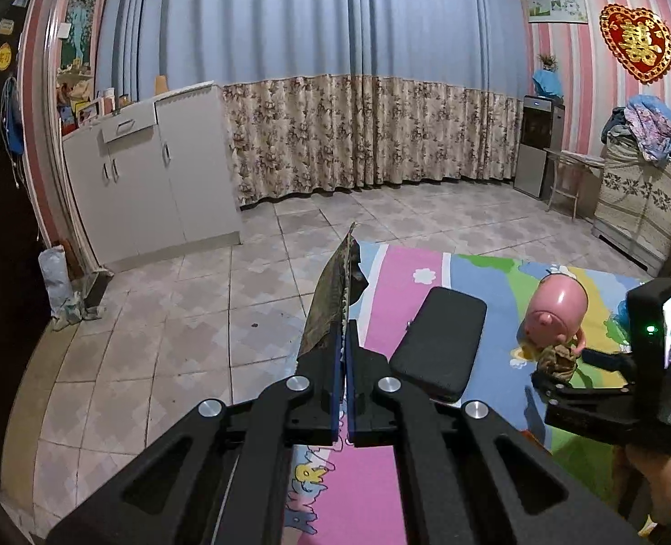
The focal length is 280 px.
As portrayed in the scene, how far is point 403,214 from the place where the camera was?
182.5cm

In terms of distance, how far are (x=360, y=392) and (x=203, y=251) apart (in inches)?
64.69

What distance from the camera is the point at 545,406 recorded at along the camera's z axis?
193mm

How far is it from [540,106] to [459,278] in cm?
271.5

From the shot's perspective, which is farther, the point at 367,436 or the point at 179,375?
the point at 179,375

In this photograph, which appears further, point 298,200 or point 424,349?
point 298,200

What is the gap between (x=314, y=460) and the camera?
0.186 meters

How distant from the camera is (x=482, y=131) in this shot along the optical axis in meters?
2.184

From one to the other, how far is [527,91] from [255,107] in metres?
2.728

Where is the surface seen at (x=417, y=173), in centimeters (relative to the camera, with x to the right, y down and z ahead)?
(73.3, -88.6, 234.0)

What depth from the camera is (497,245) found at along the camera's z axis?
1437 millimetres

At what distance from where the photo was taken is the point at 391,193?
86.26 inches

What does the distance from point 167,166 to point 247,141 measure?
754 millimetres

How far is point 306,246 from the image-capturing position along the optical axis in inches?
59.07

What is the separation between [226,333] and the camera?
983 millimetres

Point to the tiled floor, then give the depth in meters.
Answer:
(171, 335), 0.965 meters

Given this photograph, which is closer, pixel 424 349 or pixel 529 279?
pixel 424 349

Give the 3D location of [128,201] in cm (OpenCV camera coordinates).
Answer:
(-113.5, -37.0, 118.6)
